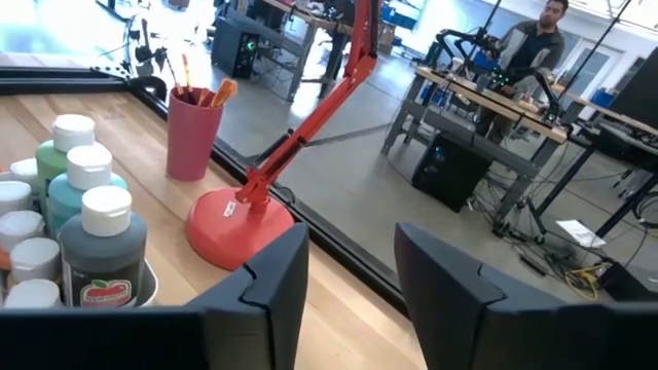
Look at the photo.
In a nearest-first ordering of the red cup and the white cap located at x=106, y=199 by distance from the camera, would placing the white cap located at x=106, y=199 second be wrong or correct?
Wrong

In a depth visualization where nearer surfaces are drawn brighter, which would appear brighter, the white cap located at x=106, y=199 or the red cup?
The white cap

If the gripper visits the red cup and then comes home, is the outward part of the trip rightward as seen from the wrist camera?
No

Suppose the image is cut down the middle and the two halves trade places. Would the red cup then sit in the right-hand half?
Yes

